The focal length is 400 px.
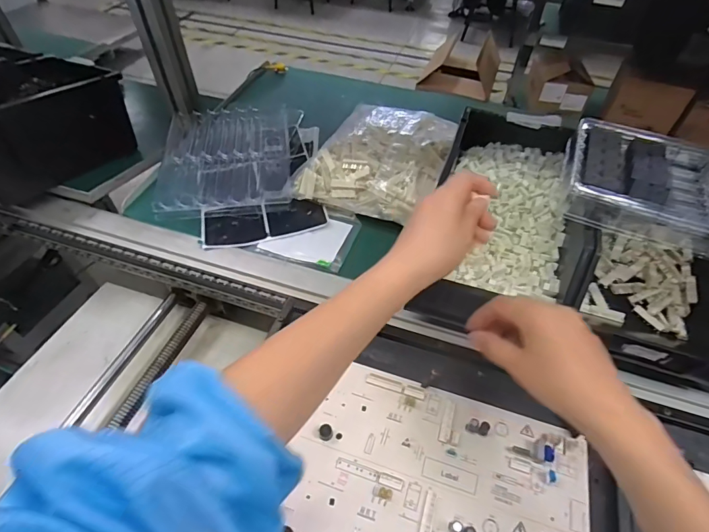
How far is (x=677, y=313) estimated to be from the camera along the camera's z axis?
0.434m

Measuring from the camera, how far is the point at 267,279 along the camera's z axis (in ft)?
1.592

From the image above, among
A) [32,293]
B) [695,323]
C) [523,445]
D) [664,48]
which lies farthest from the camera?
[664,48]

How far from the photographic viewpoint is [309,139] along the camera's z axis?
2.133ft

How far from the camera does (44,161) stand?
537mm

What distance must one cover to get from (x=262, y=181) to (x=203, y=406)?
1.276 feet

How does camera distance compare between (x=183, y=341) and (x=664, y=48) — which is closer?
(x=183, y=341)

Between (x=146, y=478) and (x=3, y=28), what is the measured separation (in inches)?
31.85

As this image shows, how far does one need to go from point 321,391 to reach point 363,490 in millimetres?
126

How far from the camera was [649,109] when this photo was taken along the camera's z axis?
5.242 ft

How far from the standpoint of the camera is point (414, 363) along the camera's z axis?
419mm

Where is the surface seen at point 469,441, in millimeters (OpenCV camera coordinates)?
(104, 158, 361)

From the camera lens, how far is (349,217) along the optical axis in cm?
54.5

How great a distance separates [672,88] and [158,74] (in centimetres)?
177.8

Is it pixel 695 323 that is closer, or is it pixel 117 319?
pixel 695 323

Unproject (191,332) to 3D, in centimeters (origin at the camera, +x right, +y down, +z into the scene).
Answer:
(-21.1, 8.6, 53.2)

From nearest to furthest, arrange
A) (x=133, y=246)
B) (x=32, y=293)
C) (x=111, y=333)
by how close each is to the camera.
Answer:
(x=133, y=246) → (x=111, y=333) → (x=32, y=293)

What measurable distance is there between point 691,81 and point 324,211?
5.435ft

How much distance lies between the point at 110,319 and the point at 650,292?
0.698 metres

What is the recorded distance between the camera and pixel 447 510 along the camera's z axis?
1.071 ft

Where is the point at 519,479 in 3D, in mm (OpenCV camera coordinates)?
(143, 183, 341)

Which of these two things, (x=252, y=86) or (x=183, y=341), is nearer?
(x=183, y=341)

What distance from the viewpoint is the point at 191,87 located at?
62.4 cm
